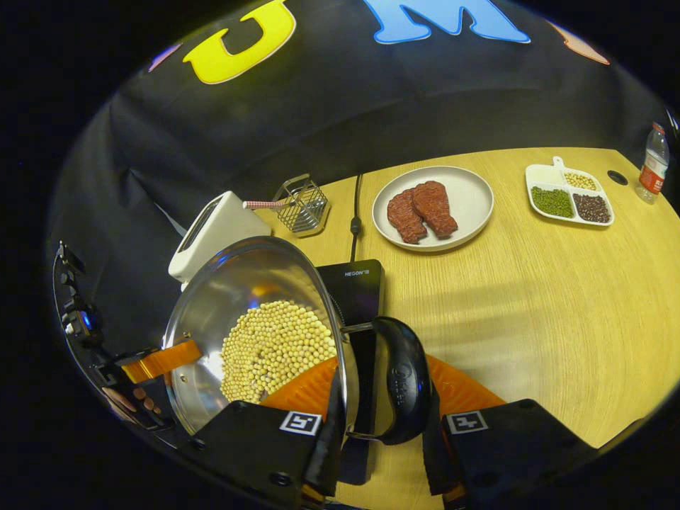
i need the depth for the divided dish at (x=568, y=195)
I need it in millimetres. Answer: Roughly 217 mm.
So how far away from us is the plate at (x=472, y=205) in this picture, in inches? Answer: Roughly 12.6 in.
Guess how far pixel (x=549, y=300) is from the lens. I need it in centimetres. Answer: Roughly 18.1 cm.
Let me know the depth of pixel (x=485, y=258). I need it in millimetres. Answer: Roughly 265 mm.
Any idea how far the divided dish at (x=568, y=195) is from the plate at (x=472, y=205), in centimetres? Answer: Roughly 18.4 cm.
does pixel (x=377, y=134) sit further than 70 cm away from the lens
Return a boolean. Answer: False
